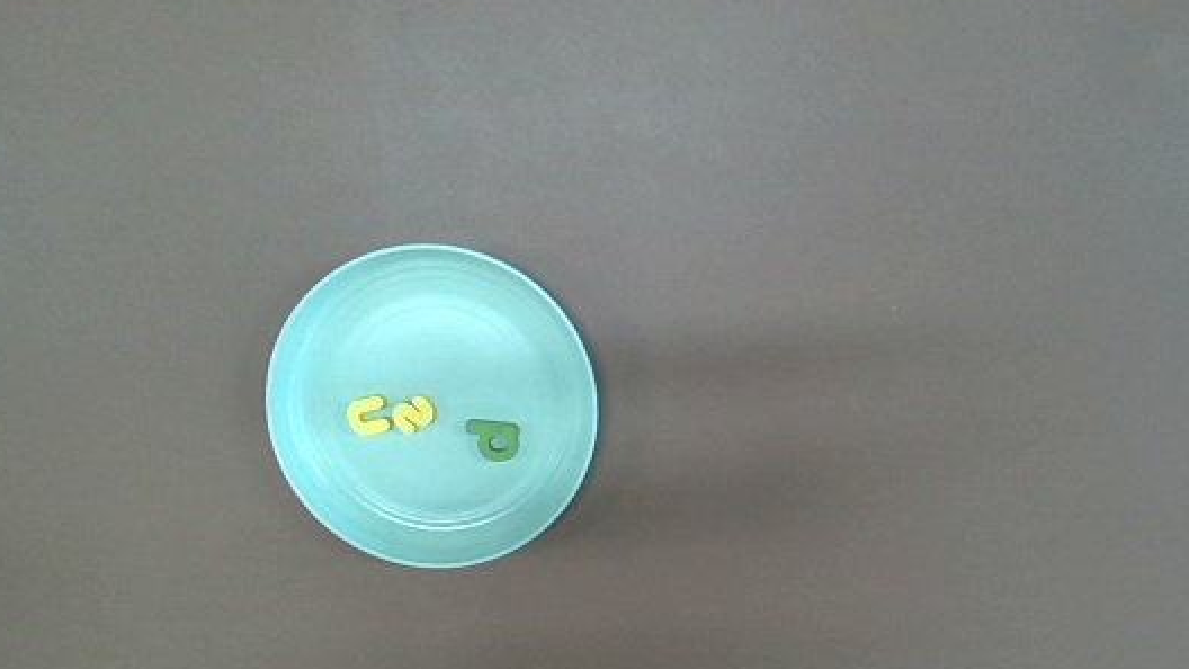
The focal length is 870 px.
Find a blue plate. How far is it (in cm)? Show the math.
Pixel: (431, 381)
Edge pixels: (266, 406), (597, 406)
Span in pixels = 597 - 266 = 331 px
Actual span ≈ 19.9 cm
Distance from the camera = focal length × actual span / span in pixels = 870 × 19.9 / 331 = 52.3 cm
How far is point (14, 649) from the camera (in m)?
0.59
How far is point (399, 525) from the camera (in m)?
0.55
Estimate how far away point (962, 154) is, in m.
0.51
